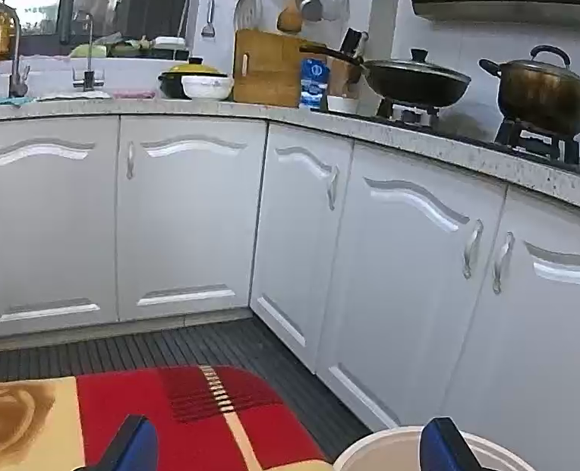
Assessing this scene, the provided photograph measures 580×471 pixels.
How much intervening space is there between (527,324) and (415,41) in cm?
130.9

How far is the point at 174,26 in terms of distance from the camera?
1.86 m

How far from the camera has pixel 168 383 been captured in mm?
424

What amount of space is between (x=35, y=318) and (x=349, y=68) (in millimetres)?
1377

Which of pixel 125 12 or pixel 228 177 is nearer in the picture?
pixel 228 177

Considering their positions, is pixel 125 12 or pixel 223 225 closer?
pixel 223 225

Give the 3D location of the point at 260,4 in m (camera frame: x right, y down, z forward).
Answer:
(-0.111, -0.890, 1.634)

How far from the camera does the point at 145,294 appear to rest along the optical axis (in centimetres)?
146.2

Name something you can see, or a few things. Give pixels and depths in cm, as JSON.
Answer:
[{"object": "pot", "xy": [546, 90], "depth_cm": 86.5}]

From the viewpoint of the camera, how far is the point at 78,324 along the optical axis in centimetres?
136.5

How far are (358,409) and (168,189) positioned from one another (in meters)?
0.84

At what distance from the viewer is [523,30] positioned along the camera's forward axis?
1.23m

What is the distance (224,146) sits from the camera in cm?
143.9

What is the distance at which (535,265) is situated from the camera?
2.252 feet

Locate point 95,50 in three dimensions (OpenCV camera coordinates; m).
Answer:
(-0.755, -0.760, 1.642)

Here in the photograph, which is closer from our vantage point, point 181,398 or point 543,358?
point 181,398

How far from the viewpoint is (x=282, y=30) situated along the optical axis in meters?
1.69

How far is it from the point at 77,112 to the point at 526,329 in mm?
1198
